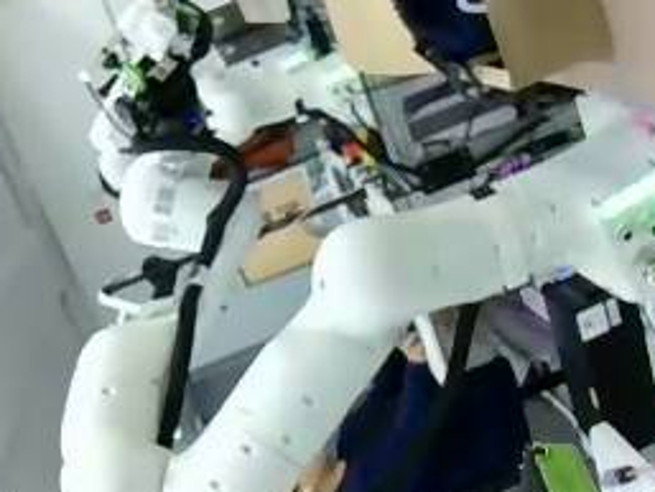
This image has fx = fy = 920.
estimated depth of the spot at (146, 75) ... 105.2 cm
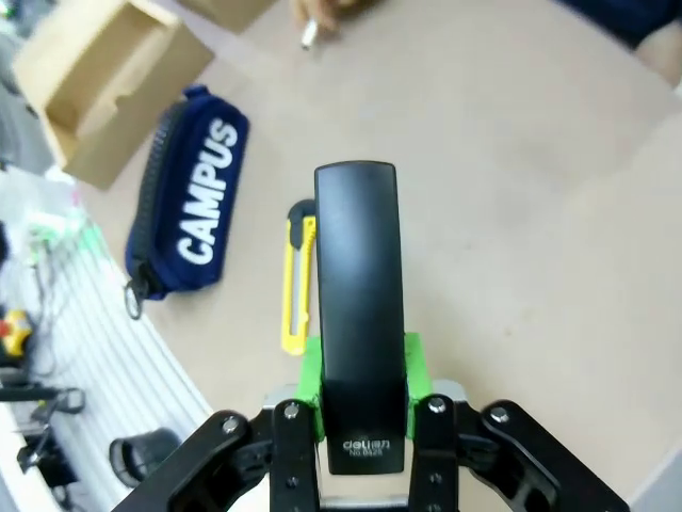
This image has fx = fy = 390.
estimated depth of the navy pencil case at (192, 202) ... 36.9 cm
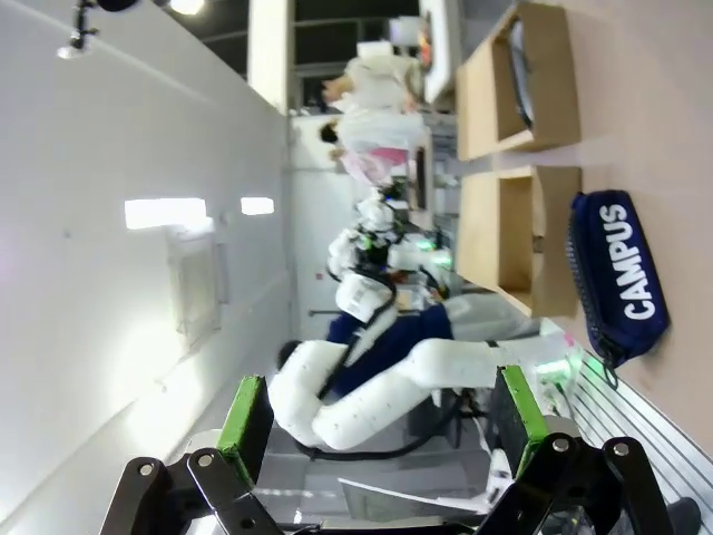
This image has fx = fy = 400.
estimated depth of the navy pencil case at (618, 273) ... 41.0 cm
